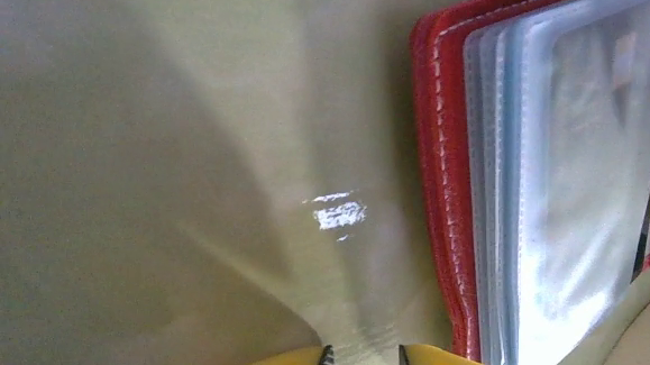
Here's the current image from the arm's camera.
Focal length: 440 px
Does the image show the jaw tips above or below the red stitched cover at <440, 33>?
below
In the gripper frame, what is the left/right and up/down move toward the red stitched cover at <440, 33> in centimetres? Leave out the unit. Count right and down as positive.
[1.1, -6.2]
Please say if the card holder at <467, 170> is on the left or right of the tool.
right
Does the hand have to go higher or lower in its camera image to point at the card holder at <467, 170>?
up
